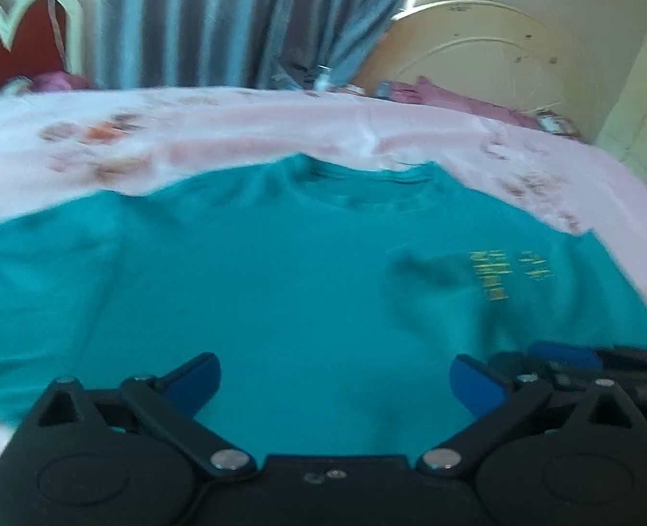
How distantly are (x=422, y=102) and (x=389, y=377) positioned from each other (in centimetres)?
160.0

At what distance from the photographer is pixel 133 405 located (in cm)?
7.7

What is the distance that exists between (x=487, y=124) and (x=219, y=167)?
50.7 cm

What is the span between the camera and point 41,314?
16.7 centimetres

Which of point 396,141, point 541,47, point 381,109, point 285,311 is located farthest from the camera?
point 541,47

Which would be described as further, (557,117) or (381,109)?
(557,117)

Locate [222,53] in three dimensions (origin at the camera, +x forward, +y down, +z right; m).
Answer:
(1.267, -0.872, -0.429)

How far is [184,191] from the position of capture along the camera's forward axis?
0.916ft

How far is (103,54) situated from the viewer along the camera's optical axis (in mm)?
1083

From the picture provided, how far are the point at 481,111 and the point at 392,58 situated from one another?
0.529 meters

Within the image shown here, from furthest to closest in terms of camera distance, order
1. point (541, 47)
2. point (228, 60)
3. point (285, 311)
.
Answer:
point (541, 47) > point (228, 60) > point (285, 311)

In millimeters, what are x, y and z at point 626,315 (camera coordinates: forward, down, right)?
(284, 56, 329)

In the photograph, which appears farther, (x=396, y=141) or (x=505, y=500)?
(x=396, y=141)

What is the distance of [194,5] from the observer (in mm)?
1079

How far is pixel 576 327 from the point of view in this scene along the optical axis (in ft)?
0.842

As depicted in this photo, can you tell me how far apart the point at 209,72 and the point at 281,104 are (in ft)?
3.799

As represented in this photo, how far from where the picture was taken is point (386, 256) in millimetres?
271

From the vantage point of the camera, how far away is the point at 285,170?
326 mm

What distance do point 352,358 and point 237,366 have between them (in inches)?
2.59

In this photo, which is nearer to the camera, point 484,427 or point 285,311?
point 484,427

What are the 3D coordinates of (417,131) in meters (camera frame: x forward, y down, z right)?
(0.470, -0.186, 0.131)

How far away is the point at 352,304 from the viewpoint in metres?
0.230

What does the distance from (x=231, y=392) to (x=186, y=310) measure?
0.193ft
